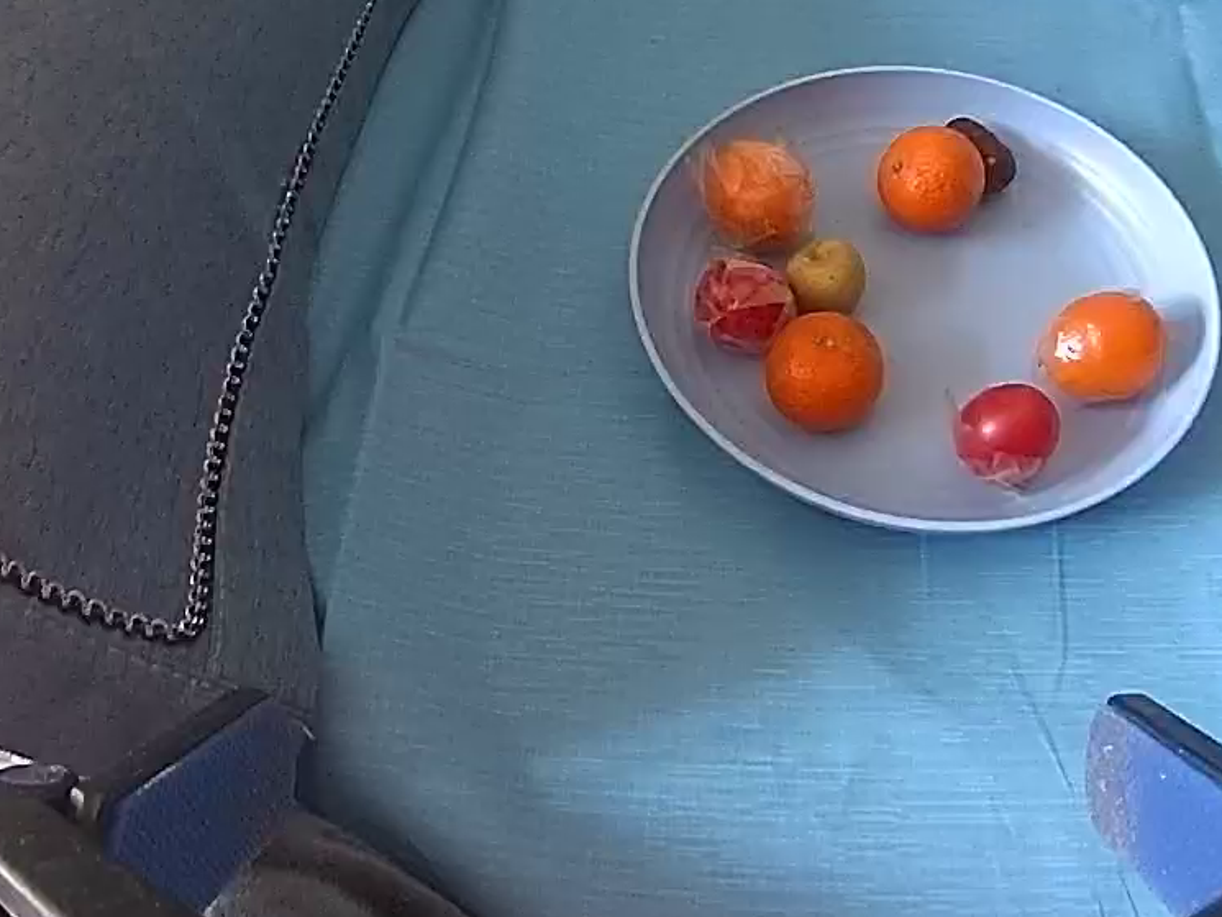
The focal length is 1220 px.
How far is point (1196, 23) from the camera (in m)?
0.502
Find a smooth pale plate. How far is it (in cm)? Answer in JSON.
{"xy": [957, 309], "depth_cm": 41.0}
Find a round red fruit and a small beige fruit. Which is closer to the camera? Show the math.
Round red fruit: pixel (1011, 427), depth ≈ 35.7 cm
Small beige fruit: pixel (829, 279), depth ≈ 39.8 cm
Compare the depths: 35.7 < 39.8
Closer: round red fruit
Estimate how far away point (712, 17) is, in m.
0.501
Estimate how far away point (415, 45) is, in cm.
49.9
